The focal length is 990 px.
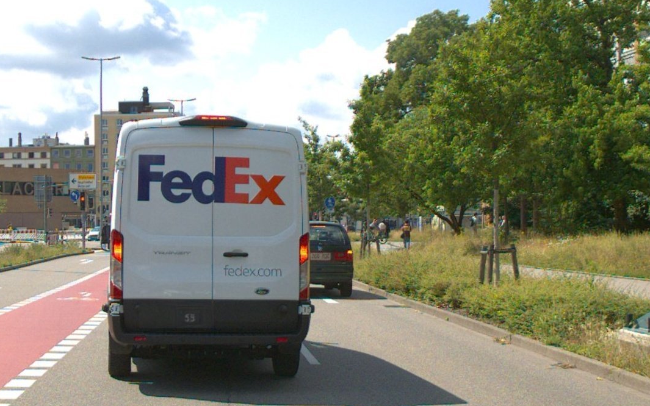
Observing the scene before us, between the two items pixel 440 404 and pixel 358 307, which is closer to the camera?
pixel 440 404

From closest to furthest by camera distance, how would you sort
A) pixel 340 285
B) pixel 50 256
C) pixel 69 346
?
pixel 69 346, pixel 340 285, pixel 50 256

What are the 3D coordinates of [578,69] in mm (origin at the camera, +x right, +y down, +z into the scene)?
(10244, -5155, 41222)

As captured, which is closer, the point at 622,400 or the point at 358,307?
the point at 622,400

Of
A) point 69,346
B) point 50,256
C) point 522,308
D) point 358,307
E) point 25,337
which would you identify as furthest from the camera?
point 50,256

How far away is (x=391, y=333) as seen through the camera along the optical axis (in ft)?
48.9

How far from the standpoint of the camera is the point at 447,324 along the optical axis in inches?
646

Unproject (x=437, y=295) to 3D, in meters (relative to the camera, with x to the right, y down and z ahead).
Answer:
(2.23, 1.77, 19.85)

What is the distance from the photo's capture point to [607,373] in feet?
35.6

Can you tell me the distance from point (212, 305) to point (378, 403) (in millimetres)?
1727

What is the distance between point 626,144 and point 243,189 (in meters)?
30.2

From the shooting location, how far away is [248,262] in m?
9.17

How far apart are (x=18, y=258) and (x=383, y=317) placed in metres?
22.4

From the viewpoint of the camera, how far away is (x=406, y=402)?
8995 millimetres

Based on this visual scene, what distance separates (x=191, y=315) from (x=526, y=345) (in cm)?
588

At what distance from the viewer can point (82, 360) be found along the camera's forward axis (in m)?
11.1

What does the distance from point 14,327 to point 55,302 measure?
549cm

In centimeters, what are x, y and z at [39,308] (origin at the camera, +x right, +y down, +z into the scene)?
(-544, 191, 1836)

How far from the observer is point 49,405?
27.0 feet

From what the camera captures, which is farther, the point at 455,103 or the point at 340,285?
the point at 340,285

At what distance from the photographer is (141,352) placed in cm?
986

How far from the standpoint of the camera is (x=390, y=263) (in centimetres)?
2449

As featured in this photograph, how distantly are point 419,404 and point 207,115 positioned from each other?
317 cm
